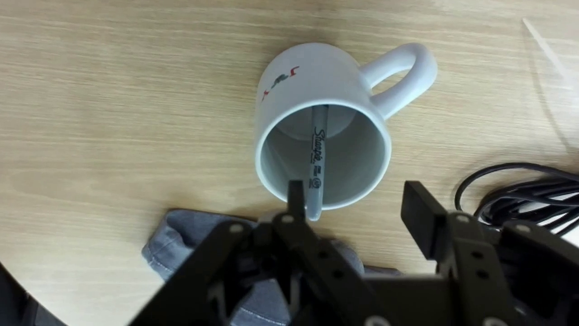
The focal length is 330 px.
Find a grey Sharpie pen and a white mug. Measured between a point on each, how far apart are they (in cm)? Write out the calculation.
Grey Sharpie pen: pixel (314, 196), depth ≈ 23.6 cm
White mug: pixel (314, 76), depth ≈ 21.9 cm
Difference in the image plane ≈ 8.1 cm
Depth difference = 23.6 − 21.9 = 1.7 cm
Straight-line distance = √(difference in the image plane² + depth difference²) = √(8.1² + 1.7²) = 8.3 cm
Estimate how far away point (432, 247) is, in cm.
13.5
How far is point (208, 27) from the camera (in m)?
0.264
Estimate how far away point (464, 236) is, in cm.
11.3
